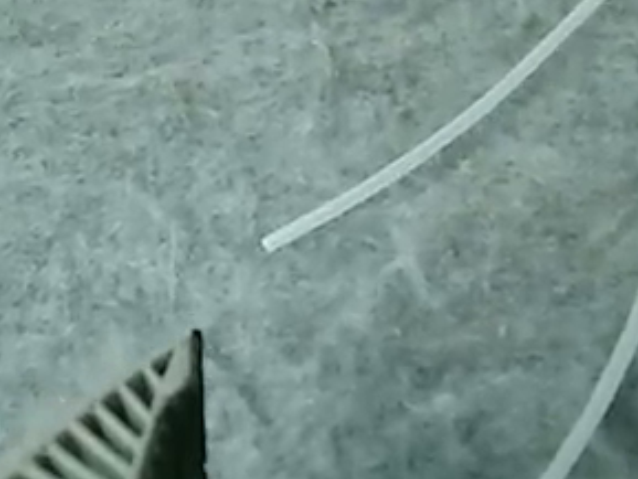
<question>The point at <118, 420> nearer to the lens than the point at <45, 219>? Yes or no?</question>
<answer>yes</answer>
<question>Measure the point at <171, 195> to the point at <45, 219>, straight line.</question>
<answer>2.5 cm</answer>
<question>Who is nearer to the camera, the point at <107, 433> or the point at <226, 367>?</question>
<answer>The nearer one is the point at <107, 433>.</answer>
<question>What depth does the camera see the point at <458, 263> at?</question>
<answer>The camera is 16.4 cm from the point at <458, 263>.</answer>
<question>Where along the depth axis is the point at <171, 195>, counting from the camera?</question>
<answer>I'd estimate 18.1 cm.</answer>
